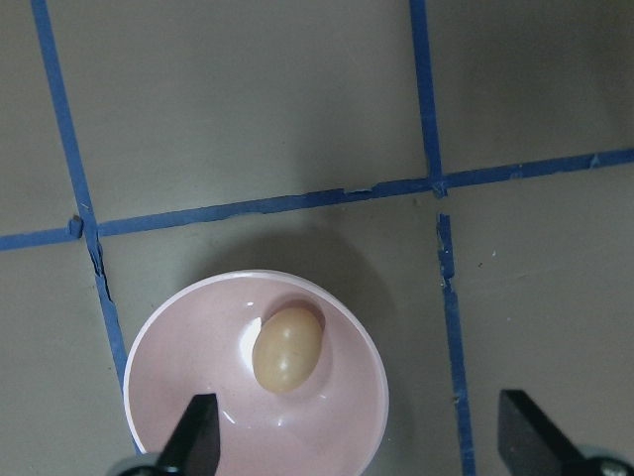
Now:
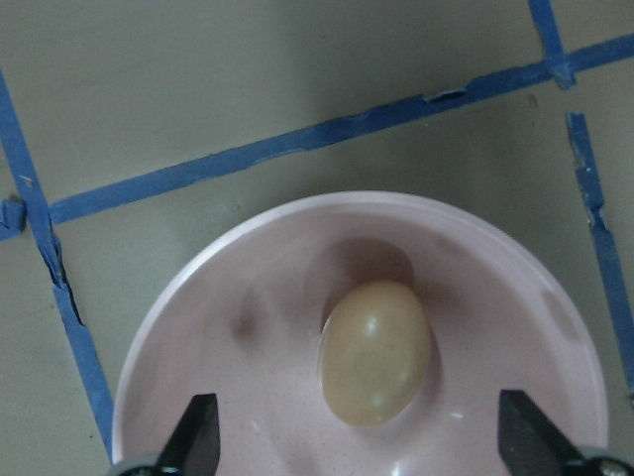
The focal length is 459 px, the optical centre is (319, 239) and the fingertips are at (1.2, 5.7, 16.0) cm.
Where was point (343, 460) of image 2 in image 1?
[261, 407]
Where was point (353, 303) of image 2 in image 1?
[279, 320]
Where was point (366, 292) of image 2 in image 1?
[288, 314]
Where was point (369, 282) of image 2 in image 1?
[292, 308]
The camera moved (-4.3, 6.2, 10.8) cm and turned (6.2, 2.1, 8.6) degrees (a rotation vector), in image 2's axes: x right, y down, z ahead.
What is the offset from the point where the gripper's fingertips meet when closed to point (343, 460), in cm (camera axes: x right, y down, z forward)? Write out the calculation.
Match in image 1: (261, 407)
Lens distortion: small
Corrected for the turn = (261, 407) rotated by (-6.2, -2.1, -8.6) degrees = (272, 475)
Parallax in x = 272 - 343 = -71 px
Pixels from centre = 272 - 319 = -47 px
Depth = (focal length * move right - pixels from centre * move ahead) / parallax = (459 * (-4.3) - (-47) * 10.8) / (-71) = (-1973.7 - (-507.6)) / (-71) = -1466.1 / (-71) = 20.6 cm
Right of the camera = (x - centre x) * depth / focal length = (343 - 319) * 20.6 / 459 = 1.1 cm
Down from the camera = (y - centre y) * depth / focal length = (460 - 239) * 20.6 / 459 = 9.9 cm
Offset = (right, down, depth) - fingertips = (1.1, 9.9, 20.6) - (1.2, 5.7, 16.0) = (-0.1, 4.2, 4.6) cm
Is that point where the fingertips would close? no
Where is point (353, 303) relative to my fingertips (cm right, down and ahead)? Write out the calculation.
Match in image 1: (279, 320)
Lens distortion: small
Corrected for the turn = (279, 320) rotated by (-6.2, -2.1, -8.6) degrees = (278, 379)
Parallax in y = 379 - 303 = 76 px
Pixels from centre = 379 - 239 = 140 px
Depth = (focal length * move down - pixels from centre * move ahead) / parallax = (459 * 6.2 - 140 * 10.8) / 76 = (2845.8 - 1512) / 76 = 1333.8 / 76 = 17.6 cm
Right of the camera = (x - centre x) * depth / focal length = (353 - 319) * 17.6 / 459 = 1.3 cm
Down from the camera = (y - centre y) * depth / focal length = (303 - 239) * 17.6 / 459 = 2.5 cm
Offset = (right, down, depth) - fingertips = (1.3, 2.5, 17.6) - (1.2, 5.7, 16.0) = (0.1, -3.2, 1.6) cm
Is that point where the fingertips would close? no
